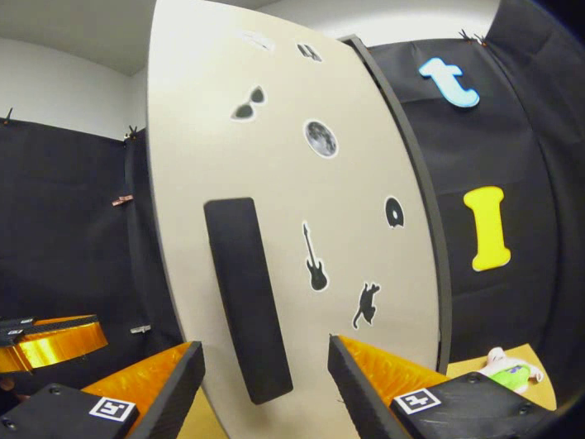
[request] What's the depth to the spot at pixel 117,200? Answer in centimetres. Round it. Return JSON.
[reply] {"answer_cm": 111}
[request] Which one is more in the foreground, the spot at pixel 178,198 or the spot at pixel 120,165? Return JSON.
[reply] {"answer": "spot at pixel 178,198"}
[request] Looking at this photo, what's the depth of the spot at pixel 443,174? Answer in centimetres. Round it. Return JSON.
[reply] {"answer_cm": 77}
[request] Depth to the spot at pixel 399,151, please. Answer in centimetres. Round it. Return JSON.
[reply] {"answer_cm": 37}
[request] Distance from camera to the spot at pixel 73,213: does it exceed 40cm? Return JSON.
[reply] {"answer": true}
[request] Tell me the distance from the viewpoint to the spot at pixel 155,403. Answer in centimetres. Round it. Return JSON.
[reply] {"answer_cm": 7}
[request] What distance separates the spot at pixel 73,213 from the spot at pixel 155,403? Answer in centimetres. Round it. Return JSON.
[reply] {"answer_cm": 131}
[request] Give me the direct distance from the spot at pixel 399,151 to the spot at pixel 117,200. Answer in centimetres. Round it. Return JSON.
[reply] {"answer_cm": 126}
